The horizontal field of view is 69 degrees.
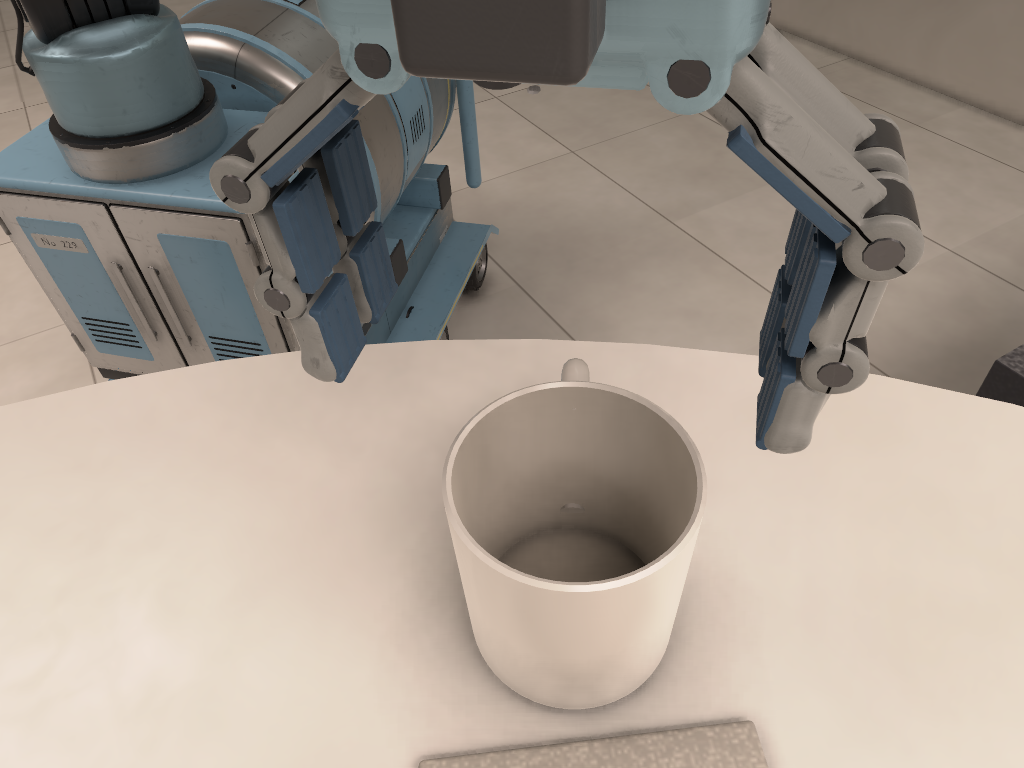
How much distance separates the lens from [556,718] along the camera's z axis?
272 mm

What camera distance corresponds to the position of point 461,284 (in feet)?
4.769

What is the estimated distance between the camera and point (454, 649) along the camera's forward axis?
0.293 m

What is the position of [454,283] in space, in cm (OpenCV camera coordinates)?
(-11.3, -19.8, 145.7)

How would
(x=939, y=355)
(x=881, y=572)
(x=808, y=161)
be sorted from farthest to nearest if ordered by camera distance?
(x=939, y=355) → (x=881, y=572) → (x=808, y=161)

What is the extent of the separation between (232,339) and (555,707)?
86.9cm

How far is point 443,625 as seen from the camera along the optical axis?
300mm

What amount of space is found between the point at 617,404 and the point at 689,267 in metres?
1.526

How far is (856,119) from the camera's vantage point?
166 mm

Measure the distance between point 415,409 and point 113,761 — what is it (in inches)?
7.69

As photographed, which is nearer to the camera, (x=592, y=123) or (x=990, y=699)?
(x=990, y=699)

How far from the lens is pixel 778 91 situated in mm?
141

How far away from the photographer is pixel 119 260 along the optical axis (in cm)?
96.4

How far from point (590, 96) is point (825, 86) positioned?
2.392 metres

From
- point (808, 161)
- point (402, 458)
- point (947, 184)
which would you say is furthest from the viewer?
point (947, 184)

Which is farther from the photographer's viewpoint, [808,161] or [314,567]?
[314,567]

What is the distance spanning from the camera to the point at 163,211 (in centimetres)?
88.3

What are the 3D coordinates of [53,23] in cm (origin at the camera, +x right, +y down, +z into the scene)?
(-48.3, -38.0, 77.8)

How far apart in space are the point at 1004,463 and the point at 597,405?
21.4cm

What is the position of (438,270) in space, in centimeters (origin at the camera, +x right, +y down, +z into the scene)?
(-14.8, -22.9, 148.9)

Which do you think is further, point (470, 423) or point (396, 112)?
point (396, 112)

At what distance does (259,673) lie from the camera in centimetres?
28.9

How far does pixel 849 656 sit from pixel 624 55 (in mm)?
247
